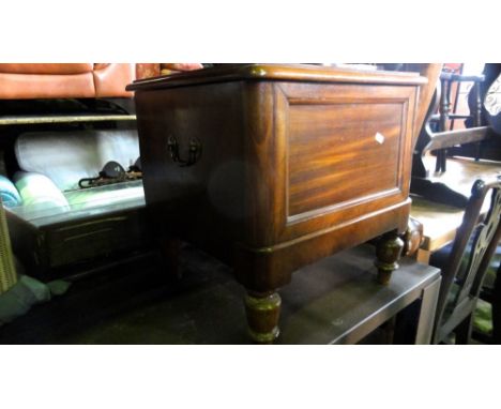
**Using depth, how far is the hinged wooden lid located at x=278, y=75 from the sofa cushion located at x=75, y=153?**
Around 921 mm

**Who's closer to the camera, the sofa cushion located at x=75, y=153 or the hinged wooden lid located at x=278, y=75?**
The hinged wooden lid

